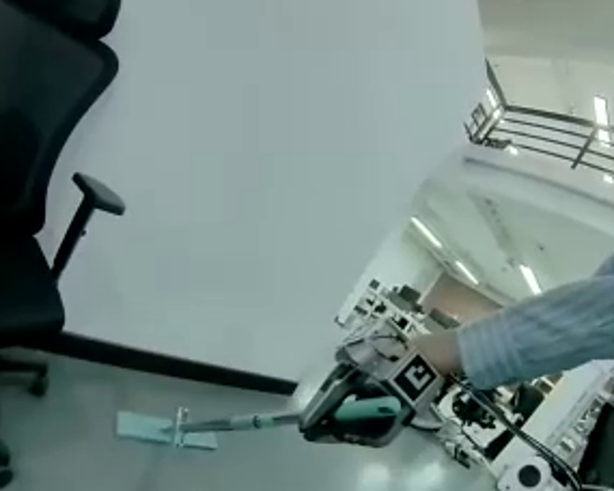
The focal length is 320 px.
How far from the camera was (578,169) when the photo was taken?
8.984ft

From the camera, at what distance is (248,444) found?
48.05 inches

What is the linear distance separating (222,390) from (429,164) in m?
1.608

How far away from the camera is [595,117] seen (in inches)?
173.69

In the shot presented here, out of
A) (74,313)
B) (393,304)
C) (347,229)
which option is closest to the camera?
(74,313)

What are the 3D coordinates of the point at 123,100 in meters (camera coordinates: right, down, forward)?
(-0.594, -0.500, 1.066)

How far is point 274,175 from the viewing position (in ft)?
4.564

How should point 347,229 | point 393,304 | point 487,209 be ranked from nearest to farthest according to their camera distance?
1. point 347,229
2. point 487,209
3. point 393,304

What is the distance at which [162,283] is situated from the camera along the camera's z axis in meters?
1.320

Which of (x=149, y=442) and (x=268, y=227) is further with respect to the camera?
(x=268, y=227)

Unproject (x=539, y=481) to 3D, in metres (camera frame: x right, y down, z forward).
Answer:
(1.656, 1.580, 1.499)

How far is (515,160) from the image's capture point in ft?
10.738

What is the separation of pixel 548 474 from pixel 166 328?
8.696 feet

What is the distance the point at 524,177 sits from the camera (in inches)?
124.28

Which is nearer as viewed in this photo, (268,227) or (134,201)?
(134,201)

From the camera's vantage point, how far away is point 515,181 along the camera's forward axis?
3225 mm

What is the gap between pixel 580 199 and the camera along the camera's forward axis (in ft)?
8.487

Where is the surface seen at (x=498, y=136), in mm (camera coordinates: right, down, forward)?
(2331, -1535, 3865)

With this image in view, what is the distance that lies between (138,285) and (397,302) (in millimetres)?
4810

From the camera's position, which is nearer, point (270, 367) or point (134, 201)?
point (134, 201)

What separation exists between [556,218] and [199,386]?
344.9 centimetres

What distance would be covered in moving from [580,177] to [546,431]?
2471mm

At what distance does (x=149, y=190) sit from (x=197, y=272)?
37.5 cm
